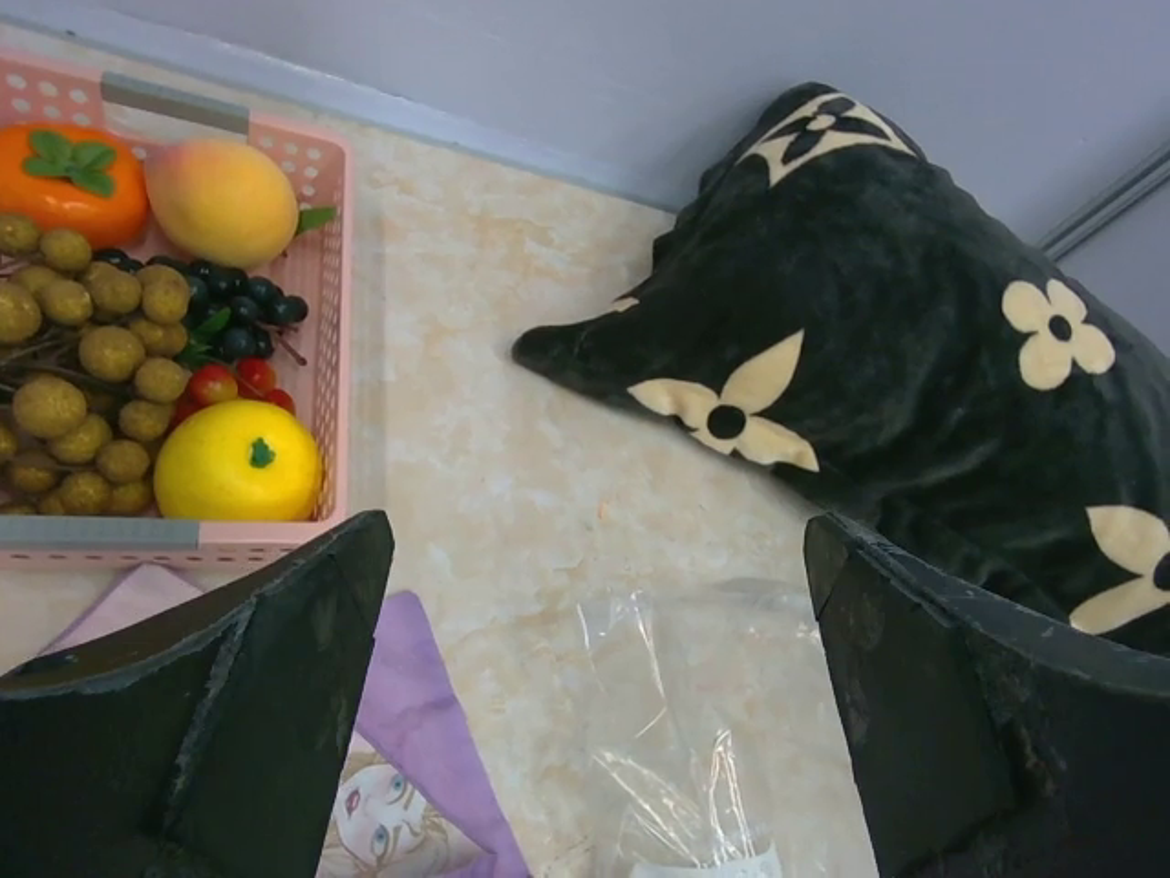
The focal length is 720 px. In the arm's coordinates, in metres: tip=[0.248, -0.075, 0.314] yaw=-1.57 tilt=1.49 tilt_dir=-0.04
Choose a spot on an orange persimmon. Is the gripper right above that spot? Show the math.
Orange persimmon: at (70, 174)
Spot straight below the gripper: (369, 770)
Offset right in the image ≈ -0.234 m
Offset up in the image ≈ 0.287 m
Image right, in the arm's axes = (cos(yaw), sin(yaw)) = (cos(-1.57), sin(-1.57)) = (0.001, -1.000)
Image up, in the arm's axes = (-sin(yaw), cos(yaw)) = (1.000, 0.001)
Move = offset right * image right + offset up * image up = -0.234 * (0.001, -1.000) + 0.287 * (1.000, 0.001) = (0.287, 0.234) m
Goal = tip + move = (0.248, -0.075) + (0.287, 0.234) = (0.535, 0.159) m
Distance to move = sqrt(0.287^2 + 0.234^2) = 0.370 m
Lined up (within 0.02 m)? 0.370 >= 0.02, so no
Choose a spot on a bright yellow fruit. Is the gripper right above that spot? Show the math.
Bright yellow fruit: at (238, 461)
Spot straight below the gripper: (369, 770)
Offset right in the image ≈ -0.098 m
Offset up in the image ≈ 0.120 m
Image right, in the arm's axes = (cos(yaw), sin(yaw)) = (cos(-1.57), sin(-1.57)) = (0.001, -1.000)
Image up, in the arm's axes = (-sin(yaw), cos(yaw)) = (1.000, 0.001)
Move = offset right * image right + offset up * image up = -0.098 * (0.001, -1.000) + 0.120 * (1.000, 0.001) = (0.120, 0.098) m
Goal = tip + move = (0.248, -0.075) + (0.120, 0.098) = (0.368, 0.023) m
Distance to move = sqrt(0.120^2 + 0.098^2) = 0.155 m
Lined up (within 0.02 m)? 0.155 >= 0.02, so no
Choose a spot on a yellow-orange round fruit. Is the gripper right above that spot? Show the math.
Yellow-orange round fruit: at (220, 198)
Spot straight below the gripper: (369, 770)
Offset right in the image ≈ -0.155 m
Offset up in the image ≈ 0.290 m
Image right, in the arm's axes = (cos(yaw), sin(yaw)) = (cos(-1.57), sin(-1.57)) = (0.001, -1.000)
Image up, in the arm's axes = (-sin(yaw), cos(yaw)) = (1.000, 0.001)
Move = offset right * image right + offset up * image up = -0.155 * (0.001, -1.000) + 0.290 * (1.000, 0.001) = (0.290, 0.155) m
Goal = tip + move = (0.248, -0.075) + (0.290, 0.155) = (0.538, 0.080) m
Distance to move = sqrt(0.290^2 + 0.155^2) = 0.329 m
Lined up (within 0.02 m)? 0.329 >= 0.02, so no
